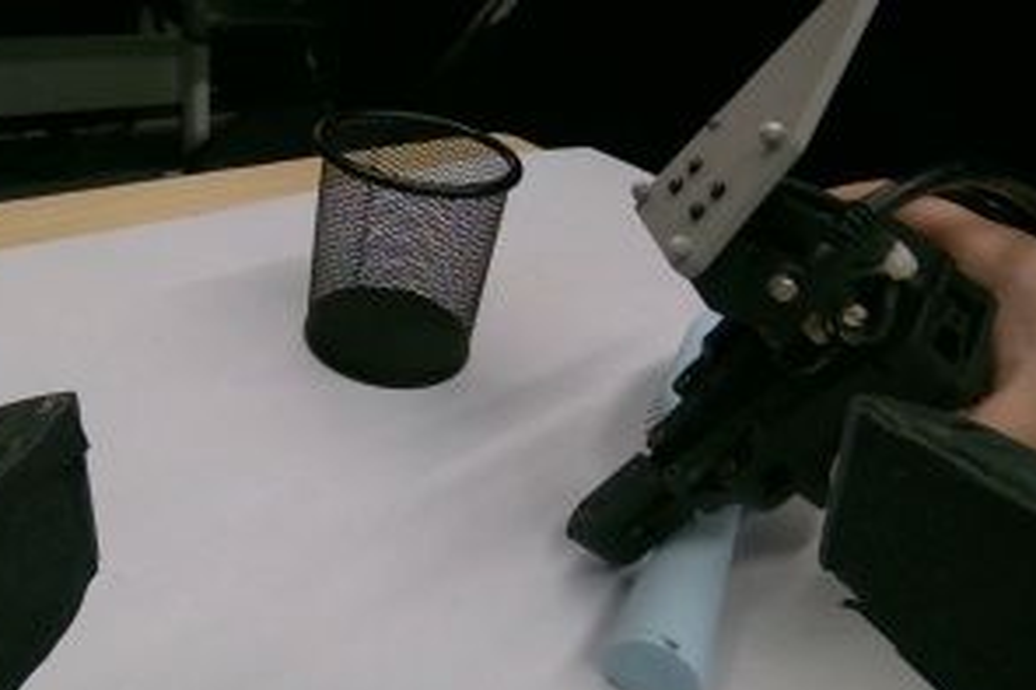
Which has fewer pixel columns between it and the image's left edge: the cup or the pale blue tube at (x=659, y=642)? The cup.
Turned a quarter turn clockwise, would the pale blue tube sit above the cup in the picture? No.
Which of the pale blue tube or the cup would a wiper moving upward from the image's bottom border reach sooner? The pale blue tube.
